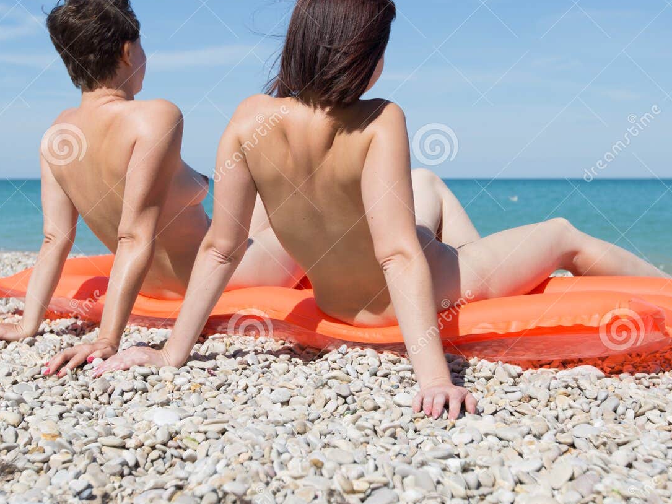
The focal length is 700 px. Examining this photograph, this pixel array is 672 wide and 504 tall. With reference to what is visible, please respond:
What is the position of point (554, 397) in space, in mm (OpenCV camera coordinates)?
(971, 650, 3121)

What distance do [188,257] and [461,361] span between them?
1.81 meters

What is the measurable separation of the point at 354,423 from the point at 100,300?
2680 mm

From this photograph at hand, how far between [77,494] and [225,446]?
0.51 metres

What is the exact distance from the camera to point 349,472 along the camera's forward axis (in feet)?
7.55

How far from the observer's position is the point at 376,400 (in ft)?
9.96

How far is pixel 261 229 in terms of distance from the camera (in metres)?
4.60

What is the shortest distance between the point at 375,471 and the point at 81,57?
2.79 metres

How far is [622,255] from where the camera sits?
435 centimetres

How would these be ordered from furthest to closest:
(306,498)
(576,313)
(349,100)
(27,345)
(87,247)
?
1. (87,247)
2. (27,345)
3. (576,313)
4. (349,100)
5. (306,498)

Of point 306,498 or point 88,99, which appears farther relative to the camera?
point 88,99

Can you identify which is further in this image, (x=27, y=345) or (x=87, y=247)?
(x=87, y=247)

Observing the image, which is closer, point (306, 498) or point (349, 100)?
point (306, 498)

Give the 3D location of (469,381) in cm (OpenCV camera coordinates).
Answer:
(64, 62, 338)

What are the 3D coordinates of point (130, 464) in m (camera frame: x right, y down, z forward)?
(-0.72, 0.74, 2.46)

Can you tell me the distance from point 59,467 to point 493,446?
60.5 inches

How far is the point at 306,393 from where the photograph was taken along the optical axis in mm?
3144

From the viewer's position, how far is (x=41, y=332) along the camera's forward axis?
14.8 ft

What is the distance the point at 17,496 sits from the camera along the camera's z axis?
7.35 ft

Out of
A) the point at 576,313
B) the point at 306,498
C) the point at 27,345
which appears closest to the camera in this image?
the point at 306,498

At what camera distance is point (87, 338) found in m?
4.38

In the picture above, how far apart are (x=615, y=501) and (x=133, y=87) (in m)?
3.17

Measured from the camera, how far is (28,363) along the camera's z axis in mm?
3808
